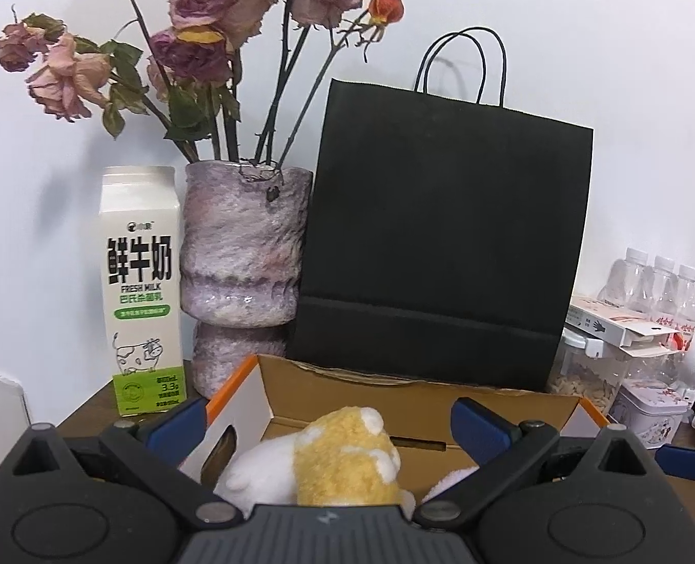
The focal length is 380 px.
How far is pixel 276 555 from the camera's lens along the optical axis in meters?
0.046

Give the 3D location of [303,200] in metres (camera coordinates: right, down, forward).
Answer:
(-0.040, -0.074, 0.340)

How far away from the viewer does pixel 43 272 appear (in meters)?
0.469

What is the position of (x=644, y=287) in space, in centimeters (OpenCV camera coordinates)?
(41.7, -0.1, 41.8)

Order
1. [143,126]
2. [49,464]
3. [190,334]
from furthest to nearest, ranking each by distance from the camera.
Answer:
[143,126], [190,334], [49,464]

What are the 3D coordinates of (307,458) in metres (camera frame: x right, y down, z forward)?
(-0.021, 0.096, 0.192)

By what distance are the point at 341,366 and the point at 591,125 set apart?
1.419ft

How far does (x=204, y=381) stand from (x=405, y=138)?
0.997 ft

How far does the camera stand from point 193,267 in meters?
0.324

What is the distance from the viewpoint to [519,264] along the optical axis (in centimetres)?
32.0

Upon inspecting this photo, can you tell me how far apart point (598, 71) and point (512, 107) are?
0.522ft

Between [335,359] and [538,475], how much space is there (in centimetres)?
27.8

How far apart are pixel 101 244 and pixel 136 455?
10.34 inches

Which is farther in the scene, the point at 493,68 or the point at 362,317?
the point at 493,68

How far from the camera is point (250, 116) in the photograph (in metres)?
0.417

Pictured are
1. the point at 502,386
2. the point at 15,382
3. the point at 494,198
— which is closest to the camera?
the point at 494,198

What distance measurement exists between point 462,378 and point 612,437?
27.3 centimetres

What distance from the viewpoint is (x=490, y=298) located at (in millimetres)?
330

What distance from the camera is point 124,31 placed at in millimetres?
388

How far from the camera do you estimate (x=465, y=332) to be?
0.337 meters

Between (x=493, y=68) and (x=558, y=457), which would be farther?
(x=493, y=68)

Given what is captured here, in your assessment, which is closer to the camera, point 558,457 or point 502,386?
point 558,457

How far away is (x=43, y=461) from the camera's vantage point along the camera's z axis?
6.5 cm
